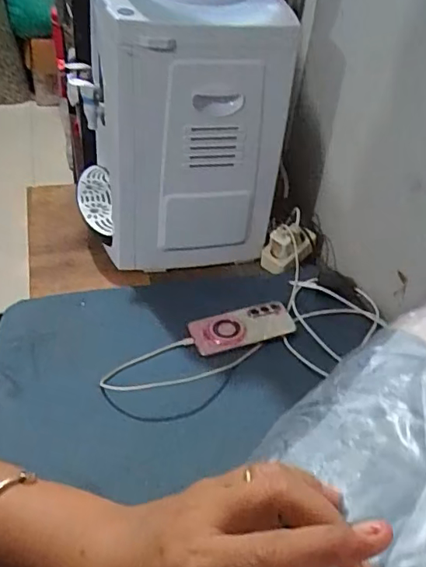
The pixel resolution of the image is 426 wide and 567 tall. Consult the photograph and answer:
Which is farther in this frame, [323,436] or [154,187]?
[154,187]

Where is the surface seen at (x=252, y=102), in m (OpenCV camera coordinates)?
(0.060, -0.276, 0.819)

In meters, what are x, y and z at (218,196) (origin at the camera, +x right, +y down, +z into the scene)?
(0.010, -0.146, 0.905)

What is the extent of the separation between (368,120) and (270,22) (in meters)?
0.387

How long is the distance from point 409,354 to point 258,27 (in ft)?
1.998

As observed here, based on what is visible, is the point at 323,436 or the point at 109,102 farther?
the point at 109,102

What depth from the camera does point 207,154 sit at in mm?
854

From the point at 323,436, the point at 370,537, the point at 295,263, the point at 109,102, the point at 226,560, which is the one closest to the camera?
the point at 370,537

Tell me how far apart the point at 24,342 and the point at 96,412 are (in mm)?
195

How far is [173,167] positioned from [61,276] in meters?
0.291

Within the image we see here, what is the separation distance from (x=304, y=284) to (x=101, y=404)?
0.410m

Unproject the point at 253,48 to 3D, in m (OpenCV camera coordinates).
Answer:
(0.059, -0.345, 0.791)

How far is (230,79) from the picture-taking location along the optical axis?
779mm

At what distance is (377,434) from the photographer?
0.961 feet

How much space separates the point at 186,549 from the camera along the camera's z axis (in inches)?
8.65

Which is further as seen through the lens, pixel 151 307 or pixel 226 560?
pixel 151 307

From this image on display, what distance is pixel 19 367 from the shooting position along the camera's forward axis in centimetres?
76.5

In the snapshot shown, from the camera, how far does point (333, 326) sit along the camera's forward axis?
88.6 cm

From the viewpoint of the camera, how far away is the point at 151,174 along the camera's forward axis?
35.68 inches

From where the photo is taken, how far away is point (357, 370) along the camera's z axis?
35.3 centimetres

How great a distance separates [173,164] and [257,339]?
0.310 meters

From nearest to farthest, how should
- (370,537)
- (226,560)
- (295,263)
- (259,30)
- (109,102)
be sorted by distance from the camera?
(370,537)
(226,560)
(259,30)
(109,102)
(295,263)

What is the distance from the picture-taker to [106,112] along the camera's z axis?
900mm
